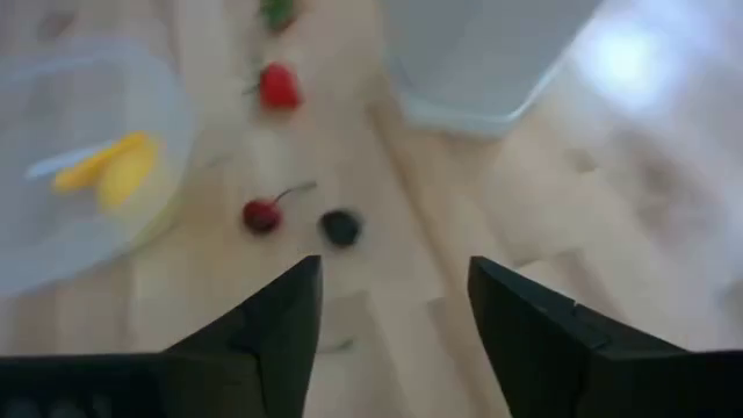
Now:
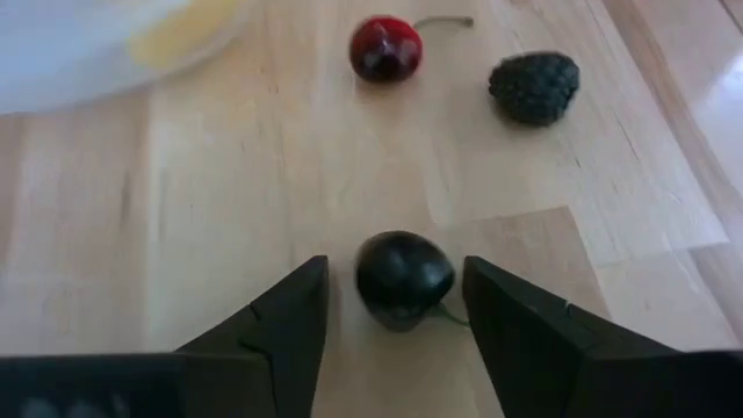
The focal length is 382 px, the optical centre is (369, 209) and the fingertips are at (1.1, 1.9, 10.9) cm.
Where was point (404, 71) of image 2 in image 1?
[273, 225]
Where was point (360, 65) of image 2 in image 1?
[249, 224]
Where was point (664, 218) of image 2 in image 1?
[416, 287]
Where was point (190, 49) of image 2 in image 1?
[151, 232]
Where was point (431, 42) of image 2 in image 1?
[290, 202]
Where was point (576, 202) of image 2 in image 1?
[369, 286]
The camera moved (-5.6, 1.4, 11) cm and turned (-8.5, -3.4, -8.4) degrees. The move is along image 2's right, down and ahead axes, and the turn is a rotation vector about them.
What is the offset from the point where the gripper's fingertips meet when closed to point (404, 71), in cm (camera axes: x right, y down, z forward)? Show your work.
Match in image 1: (273, 225)
Lens distortion: small
With the camera's turn undone = (273, 225) rotated by (8.5, 3.4, 8.4) degrees = (299, 156)
Shift in x = 299 − 404 = -105 px
Pixels from centre = 299 − 369 = -70 px
Depth = (focal length × move right − pixels from centre × move ahead) ÷ shift = (382 × (-5.6) − (-70) × 11) ÷ (-105) = (-2139.2 − (-770)) ÷ (-105) = -1369.2 ÷ (-105) = 13.0 cm
Right of the camera = (x − centre x) × depth ÷ focal length = (404 − 369) × 13.0 ÷ 382 = 1.2 cm
Down from the camera = (y − centre y) × depth ÷ focal length = (71 − 209) × 13.0 ÷ 382 = -4.7 cm
Offset = (right, down, depth) − fingertips = (1.2, -4.7, 13.0) − (1.1, 1.9, 10.9) = (0.1, -6.6, 2.1) cm
Would closing now pinch that exact spot? no
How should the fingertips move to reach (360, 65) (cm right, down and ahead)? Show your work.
Match in image 1: (249, 224)
Lens distortion: small
With the camera's turn undone = (249, 224) rotated by (8.5, 3.4, 8.4) degrees = (276, 152)
Shift in y = 152 − 65 = 87 px
Pixels from centre = 152 − 209 = -57 px
Depth = (focal length × move down − pixels from centre × move ahead) ÷ shift = (382 × 1.4 − (-57) × 11) ÷ 87 = (534.8 − (-627)) ÷ 87 = 1161.8 ÷ 87 = 13.4 cm
Right of the camera = (x − centre x) × depth ÷ focal length = (360 − 369) × 13.4 ÷ 382 = -0.3 cm
Down from the camera = (y − centre y) × depth ÷ focal length = (65 − 209) × 13.4 ÷ 382 = -5.1 cm
Offset = (right, down, depth) − fingertips = (-0.3, -5.1, 13.4) − (1.1, 1.9, 10.9) = (-1.4, -7.0, 2.5) cm
Would closing now pinch that exact spot? no
